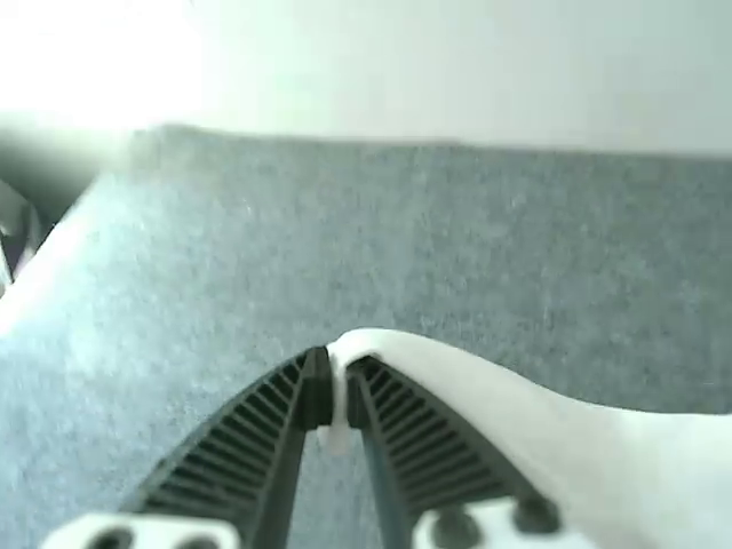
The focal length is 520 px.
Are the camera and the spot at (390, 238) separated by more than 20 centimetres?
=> yes
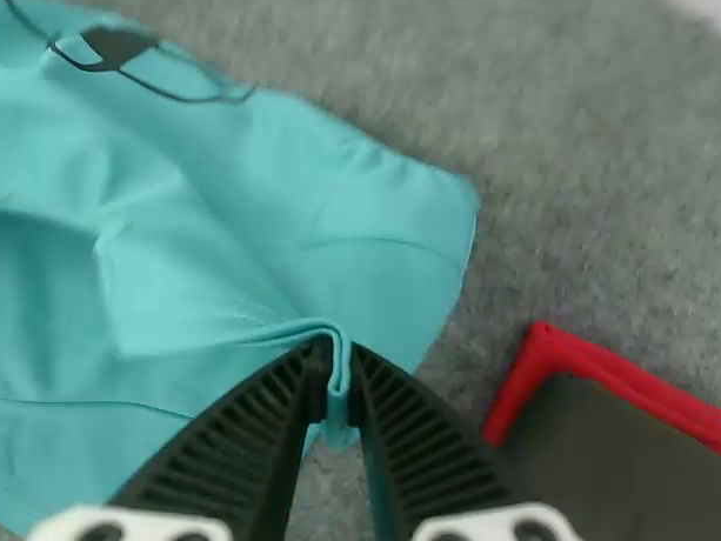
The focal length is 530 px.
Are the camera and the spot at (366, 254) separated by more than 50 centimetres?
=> no
